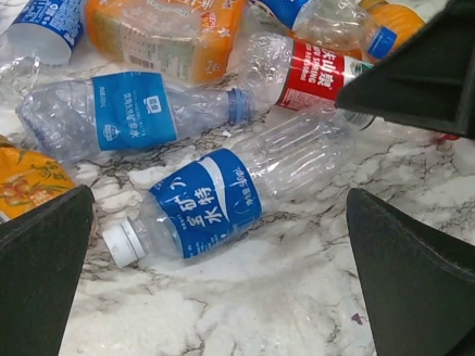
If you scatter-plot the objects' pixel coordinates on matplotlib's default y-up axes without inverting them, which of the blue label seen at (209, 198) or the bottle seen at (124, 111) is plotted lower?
The bottle
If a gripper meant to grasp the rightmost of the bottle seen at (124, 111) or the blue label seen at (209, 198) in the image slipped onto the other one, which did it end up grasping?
The bottle
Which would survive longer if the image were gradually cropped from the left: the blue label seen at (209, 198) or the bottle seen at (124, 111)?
The blue label
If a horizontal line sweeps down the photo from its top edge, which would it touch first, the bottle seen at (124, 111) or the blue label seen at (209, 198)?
The bottle
